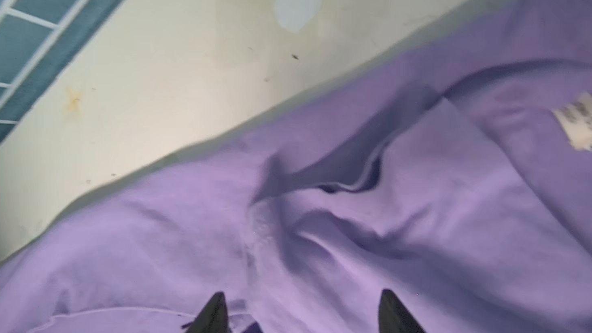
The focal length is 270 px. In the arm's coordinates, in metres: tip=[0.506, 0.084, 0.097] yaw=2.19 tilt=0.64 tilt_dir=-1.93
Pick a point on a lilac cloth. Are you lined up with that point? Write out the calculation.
Lilac cloth: at (420, 185)
Spot straight below the gripper: (339, 251)
Offset right in the image ≈ 0.042 m
Offset up in the image ≈ 0.034 m
Image right, in the arm's axes = (cos(yaw), sin(yaw)) = (cos(2.19), sin(2.19)) = (-0.580, 0.814)
Image up, in the arm's axes = (-sin(yaw), cos(yaw)) = (-0.814, -0.580)
Move = offset right * image right + offset up * image up = 0.042 * (-0.580, 0.814) + 0.034 * (-0.814, -0.580) = (-0.052, 0.014) m
New position = tip + move = (0.506, 0.084) + (-0.052, 0.014) = (0.454, 0.098) m
Length of the move = sqrt((-0.052)^2 + 0.014^2) = 0.054 m
Lined up (within 0.02 m)? 0.054 >= 0.02, so no
